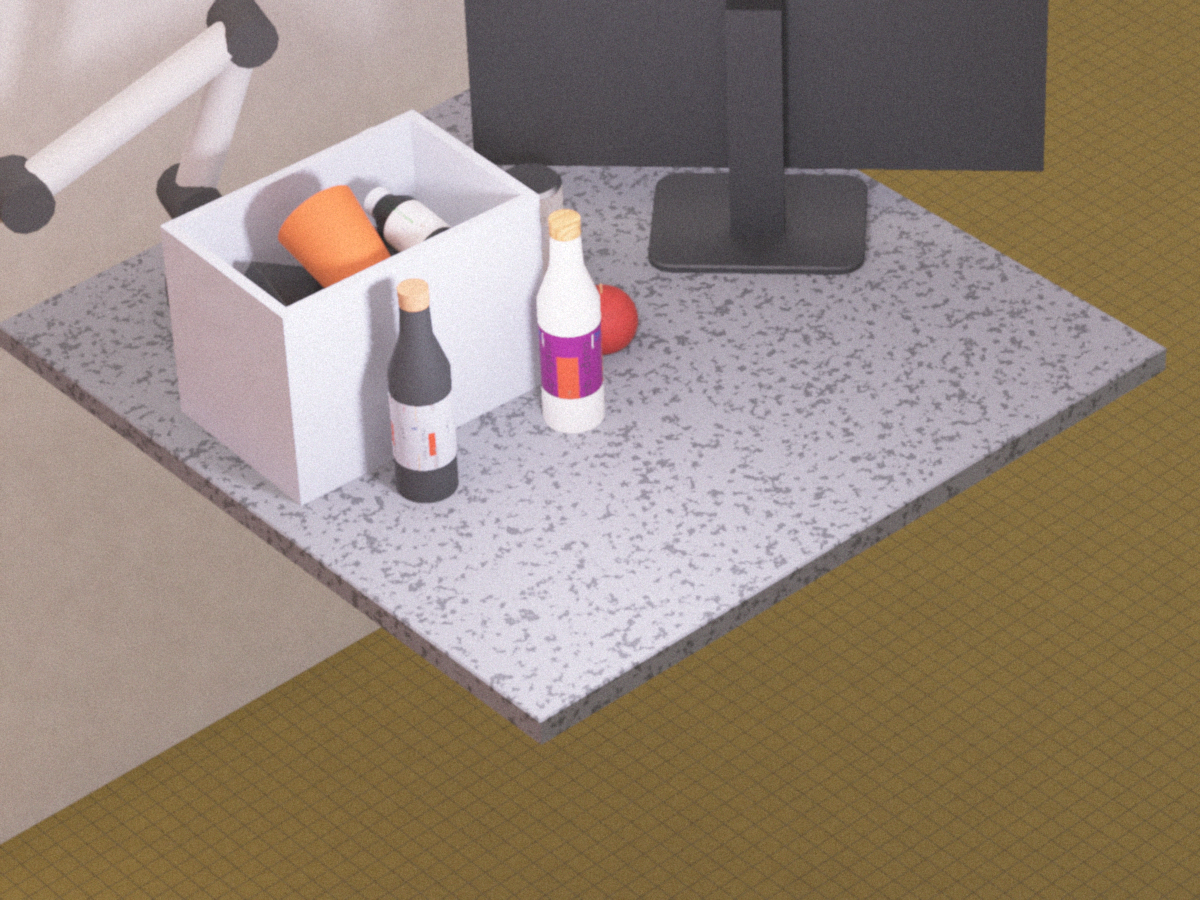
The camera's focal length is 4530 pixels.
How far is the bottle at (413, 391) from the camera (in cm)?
424.2
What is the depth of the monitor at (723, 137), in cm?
457.8
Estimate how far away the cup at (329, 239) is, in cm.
437.4
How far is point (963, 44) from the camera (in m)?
4.493
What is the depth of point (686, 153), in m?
4.596
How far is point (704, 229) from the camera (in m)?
4.632
